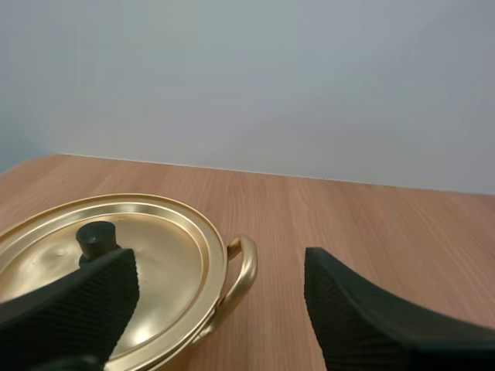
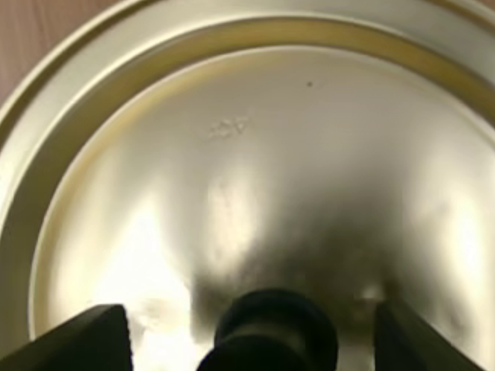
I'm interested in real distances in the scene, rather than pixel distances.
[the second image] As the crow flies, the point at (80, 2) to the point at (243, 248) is 12.5cm.
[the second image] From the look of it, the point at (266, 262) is 14.5cm from the camera.
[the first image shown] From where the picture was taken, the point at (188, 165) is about 50.1cm away.
